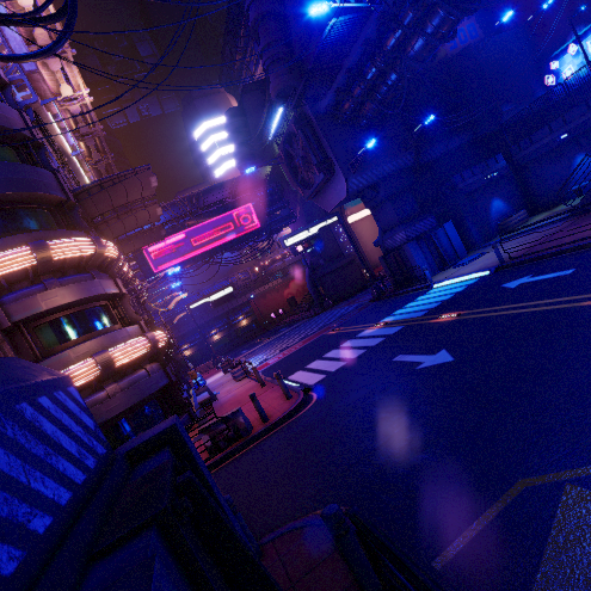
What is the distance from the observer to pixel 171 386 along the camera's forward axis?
1859 cm

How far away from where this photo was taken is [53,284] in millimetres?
15399

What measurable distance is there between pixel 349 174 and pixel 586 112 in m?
14.7

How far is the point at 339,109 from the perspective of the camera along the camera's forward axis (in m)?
23.4

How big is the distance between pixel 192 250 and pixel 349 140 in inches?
875

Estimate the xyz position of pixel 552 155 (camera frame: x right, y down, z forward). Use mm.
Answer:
(17414, -9424, 25098)

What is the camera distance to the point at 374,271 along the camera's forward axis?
150 feet

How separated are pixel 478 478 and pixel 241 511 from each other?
16.3ft

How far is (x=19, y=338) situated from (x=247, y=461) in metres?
10.2

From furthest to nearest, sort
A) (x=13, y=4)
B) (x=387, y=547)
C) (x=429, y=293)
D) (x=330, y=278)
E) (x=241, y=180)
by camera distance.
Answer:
(x=330, y=278)
(x=241, y=180)
(x=13, y=4)
(x=429, y=293)
(x=387, y=547)

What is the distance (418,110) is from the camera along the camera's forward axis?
26344mm

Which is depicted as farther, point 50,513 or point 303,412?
point 303,412

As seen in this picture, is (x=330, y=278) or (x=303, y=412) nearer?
(x=303, y=412)

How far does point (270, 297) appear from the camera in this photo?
215 ft

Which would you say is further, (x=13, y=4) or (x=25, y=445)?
(x=13, y=4)

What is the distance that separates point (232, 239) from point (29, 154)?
24.5m

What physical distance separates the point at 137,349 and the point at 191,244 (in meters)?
25.8

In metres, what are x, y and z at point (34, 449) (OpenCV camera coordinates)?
(-1.65, 0.98, 2.51)

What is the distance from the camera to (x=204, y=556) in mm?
2449

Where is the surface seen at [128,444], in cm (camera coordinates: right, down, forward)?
(-183, 165, 429)

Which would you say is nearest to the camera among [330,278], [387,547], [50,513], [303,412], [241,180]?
[50,513]

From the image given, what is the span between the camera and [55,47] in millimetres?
10032

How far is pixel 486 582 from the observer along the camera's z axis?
369cm
